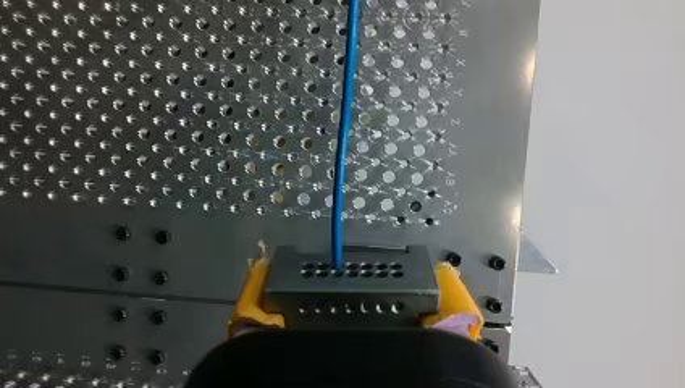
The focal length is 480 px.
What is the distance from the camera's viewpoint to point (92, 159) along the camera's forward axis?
364mm

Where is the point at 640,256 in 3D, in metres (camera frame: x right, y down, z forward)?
(0.217, 0.036, 0.358)

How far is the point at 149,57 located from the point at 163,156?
0.234 feet

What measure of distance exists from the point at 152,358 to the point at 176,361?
0.018 meters

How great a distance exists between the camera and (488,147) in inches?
13.20

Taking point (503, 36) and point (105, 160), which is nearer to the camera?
point (503, 36)

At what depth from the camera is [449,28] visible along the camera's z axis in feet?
1.094

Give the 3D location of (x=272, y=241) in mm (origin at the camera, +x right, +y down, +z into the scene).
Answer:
(-53, 25, 353)

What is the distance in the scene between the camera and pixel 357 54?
0.339 meters

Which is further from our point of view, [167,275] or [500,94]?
[167,275]

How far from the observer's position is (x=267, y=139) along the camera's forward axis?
34.9 centimetres

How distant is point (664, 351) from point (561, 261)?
0.104 metres

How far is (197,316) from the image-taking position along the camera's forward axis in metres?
0.360

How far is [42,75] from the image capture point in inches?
14.31

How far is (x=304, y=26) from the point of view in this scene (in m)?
0.342

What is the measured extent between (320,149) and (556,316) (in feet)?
0.709
